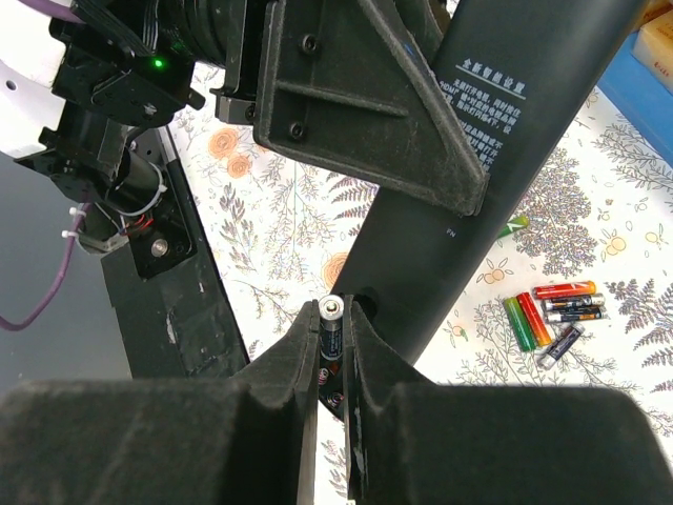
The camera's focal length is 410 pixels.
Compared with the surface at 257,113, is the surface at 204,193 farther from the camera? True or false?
true
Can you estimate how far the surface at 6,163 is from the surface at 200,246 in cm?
34.8 centimeters
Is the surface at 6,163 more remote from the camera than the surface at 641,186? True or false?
true
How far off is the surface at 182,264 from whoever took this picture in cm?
43.6 centimeters
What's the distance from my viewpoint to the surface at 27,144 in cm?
31.8 centimeters
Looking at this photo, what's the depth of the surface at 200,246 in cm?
43.8 centimeters
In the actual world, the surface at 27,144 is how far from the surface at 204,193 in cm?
16.6 centimeters
